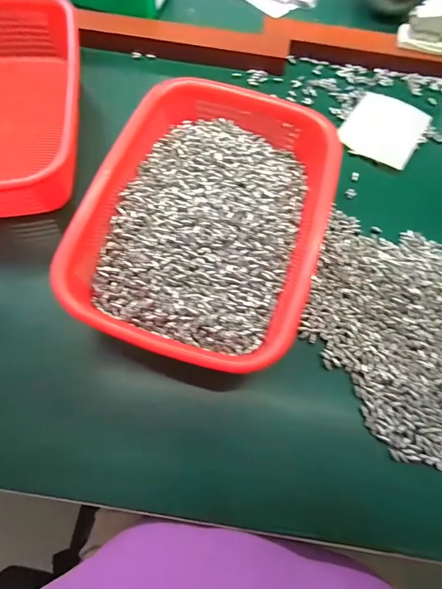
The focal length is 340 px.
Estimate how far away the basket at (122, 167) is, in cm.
34.2
